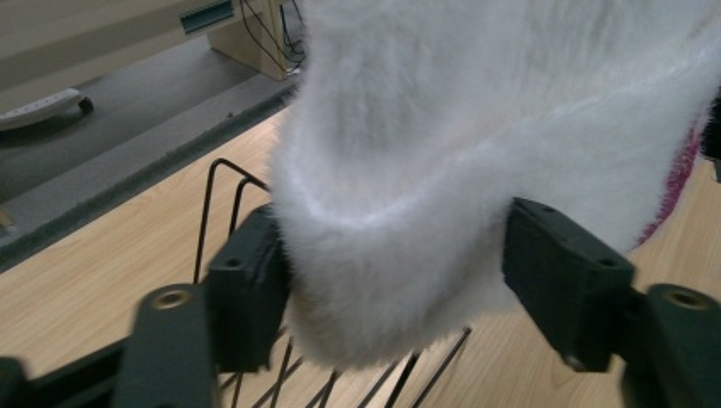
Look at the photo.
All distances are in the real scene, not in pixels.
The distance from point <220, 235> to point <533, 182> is 36.1 centimeters.
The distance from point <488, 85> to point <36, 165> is 176.1 centimeters.
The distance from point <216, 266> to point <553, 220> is 7.3 centimeters.
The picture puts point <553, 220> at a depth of 8.3 centimeters.
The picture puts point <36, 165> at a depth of 135.5 centimeters.
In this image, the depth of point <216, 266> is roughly 7.2 centimeters.
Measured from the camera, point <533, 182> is 10.3 centimeters away.
